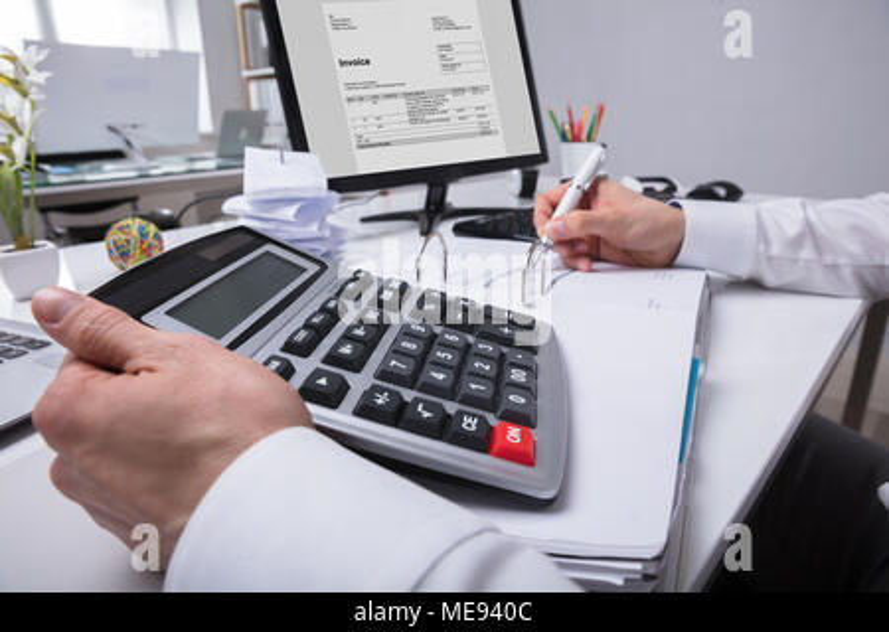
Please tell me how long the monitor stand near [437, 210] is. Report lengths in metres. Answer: approx. 0.235 m
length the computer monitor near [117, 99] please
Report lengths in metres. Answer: approx. 0.432 m
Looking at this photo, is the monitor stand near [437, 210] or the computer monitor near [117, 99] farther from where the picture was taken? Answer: the computer monitor
